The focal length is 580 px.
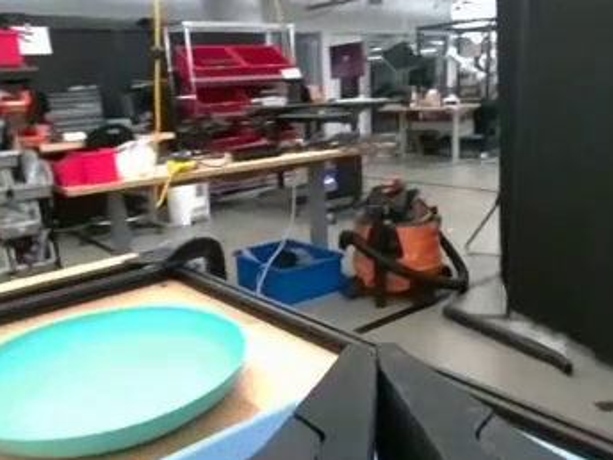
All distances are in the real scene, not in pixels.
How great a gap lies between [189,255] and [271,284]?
2.19 metres

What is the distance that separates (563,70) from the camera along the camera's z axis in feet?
7.45

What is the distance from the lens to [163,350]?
0.58 meters

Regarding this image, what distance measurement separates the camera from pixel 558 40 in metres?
2.27

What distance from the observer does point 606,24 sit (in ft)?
6.73

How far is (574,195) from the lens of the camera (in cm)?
228.7

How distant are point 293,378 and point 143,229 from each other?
12.225 ft

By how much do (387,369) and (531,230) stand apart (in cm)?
265.3

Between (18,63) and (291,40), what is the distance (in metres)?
3.31

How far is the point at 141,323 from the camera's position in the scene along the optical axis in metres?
0.60

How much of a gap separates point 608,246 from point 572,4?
921 millimetres

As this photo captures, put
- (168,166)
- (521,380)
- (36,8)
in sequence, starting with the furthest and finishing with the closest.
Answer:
(36,8) > (168,166) > (521,380)

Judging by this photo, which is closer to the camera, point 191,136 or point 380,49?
point 191,136

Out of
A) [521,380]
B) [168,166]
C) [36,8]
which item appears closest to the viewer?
[521,380]

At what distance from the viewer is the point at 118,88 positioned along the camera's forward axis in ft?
14.70

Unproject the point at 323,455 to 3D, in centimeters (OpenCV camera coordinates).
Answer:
(0.2, 2.5, 6.1)

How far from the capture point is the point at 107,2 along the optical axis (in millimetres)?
4943

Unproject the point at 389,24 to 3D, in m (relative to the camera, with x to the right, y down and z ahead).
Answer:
(0.749, -1.846, 5.281)

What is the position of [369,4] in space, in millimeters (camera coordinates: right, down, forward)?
(564, -1992, 5213)

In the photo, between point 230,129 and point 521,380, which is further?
point 230,129

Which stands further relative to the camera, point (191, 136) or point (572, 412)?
point (191, 136)

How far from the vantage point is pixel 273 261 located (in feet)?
10.40

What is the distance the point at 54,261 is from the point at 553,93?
2114mm
